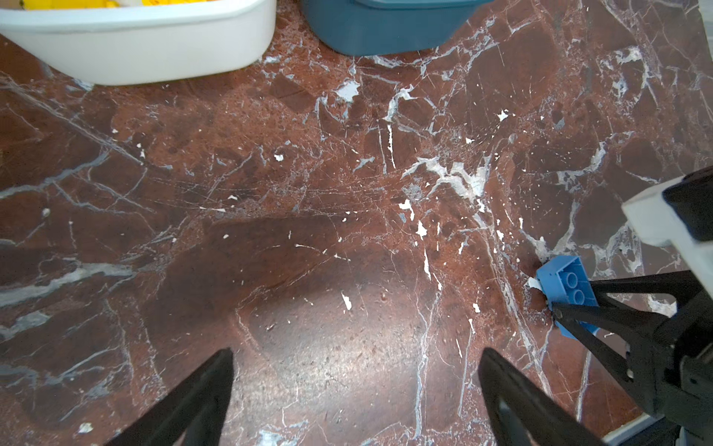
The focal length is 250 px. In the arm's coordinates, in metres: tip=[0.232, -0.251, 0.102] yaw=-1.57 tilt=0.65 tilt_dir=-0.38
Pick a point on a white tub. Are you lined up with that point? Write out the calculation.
White tub: at (142, 44)
Spot straight below the gripper: (317, 313)
Offset right in the image ≈ -0.098 m
Offset up in the image ≈ 0.139 m
Image right, in the arm's axes = (cos(yaw), sin(yaw)) = (cos(-1.57), sin(-1.57)) = (0.001, -1.000)
Image up, in the arm's axes = (-sin(yaw), cos(yaw)) = (1.000, 0.001)
Move = offset right × image right + offset up × image up = -0.098 × (0.001, -1.000) + 0.139 × (1.000, 0.001) = (0.139, 0.098) m
New position = tip + move = (0.232, -0.251) + (0.139, 0.098) = (0.371, -0.153) m
Distance to move = √(0.139² + 0.098²) = 0.170 m
Lined up (within 0.02 m)? 0.170 ≥ 0.02, so no
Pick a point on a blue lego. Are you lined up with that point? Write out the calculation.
Blue lego: at (563, 279)
Spot straight below the gripper: (317, 313)
Offset right in the image ≈ 0.216 m
Offset up in the image ≈ 0.019 m
Image right, in the arm's axes = (cos(yaw), sin(yaw)) = (cos(-1.57), sin(-1.57)) = (0.001, -1.000)
Image up, in the arm's axes = (-sin(yaw), cos(yaw)) = (1.000, 0.001)
Move = offset right × image right + offset up × image up = 0.216 × (0.001, -1.000) + 0.019 × (1.000, 0.001) = (0.019, -0.216) m
New position = tip + move = (0.232, -0.251) + (0.019, -0.216) = (0.251, -0.467) m
Distance to move = √(0.019² + (-0.216)²) = 0.217 m
Lined up (within 0.02 m)? 0.217 ≥ 0.02, so no
